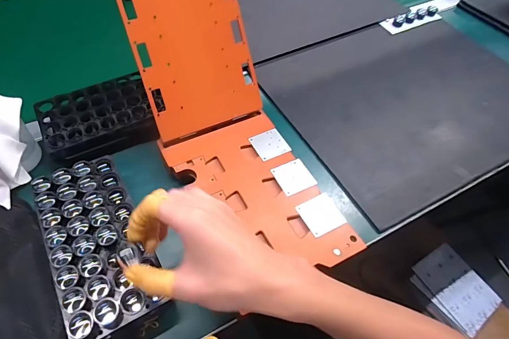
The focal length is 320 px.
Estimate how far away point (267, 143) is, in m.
0.456
